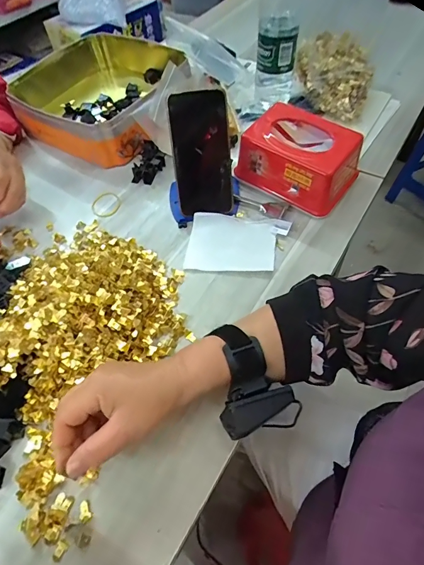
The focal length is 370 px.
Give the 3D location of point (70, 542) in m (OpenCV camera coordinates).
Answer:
(-0.121, 0.222, 0.312)

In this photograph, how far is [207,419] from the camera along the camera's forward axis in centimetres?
36.0

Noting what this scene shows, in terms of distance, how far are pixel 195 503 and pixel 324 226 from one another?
1.175 feet

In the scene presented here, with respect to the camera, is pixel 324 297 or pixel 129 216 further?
pixel 129 216

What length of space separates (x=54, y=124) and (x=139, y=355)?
41.4cm

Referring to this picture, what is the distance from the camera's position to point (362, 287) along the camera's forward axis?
1.150ft

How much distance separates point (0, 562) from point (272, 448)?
12.72 inches

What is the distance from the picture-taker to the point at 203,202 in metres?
0.53

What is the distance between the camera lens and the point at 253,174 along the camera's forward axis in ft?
1.74

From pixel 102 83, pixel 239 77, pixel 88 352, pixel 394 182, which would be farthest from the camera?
pixel 394 182

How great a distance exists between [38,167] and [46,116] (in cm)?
8.2

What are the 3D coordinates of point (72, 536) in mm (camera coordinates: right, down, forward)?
(-120, 218, 314)

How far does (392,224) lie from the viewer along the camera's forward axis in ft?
4.14

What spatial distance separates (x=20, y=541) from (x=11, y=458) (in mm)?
72

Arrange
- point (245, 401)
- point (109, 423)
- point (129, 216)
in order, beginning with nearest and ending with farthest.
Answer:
point (109, 423) → point (245, 401) → point (129, 216)

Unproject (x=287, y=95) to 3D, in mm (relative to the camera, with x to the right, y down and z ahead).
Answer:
(132, -329, 644)

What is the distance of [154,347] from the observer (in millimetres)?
405

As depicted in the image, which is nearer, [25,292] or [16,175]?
[25,292]

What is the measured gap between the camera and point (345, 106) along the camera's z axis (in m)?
0.57

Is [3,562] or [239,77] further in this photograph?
[239,77]

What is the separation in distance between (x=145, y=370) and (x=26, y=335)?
0.500ft

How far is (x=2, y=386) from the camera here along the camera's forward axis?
369mm

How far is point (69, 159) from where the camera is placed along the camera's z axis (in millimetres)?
632
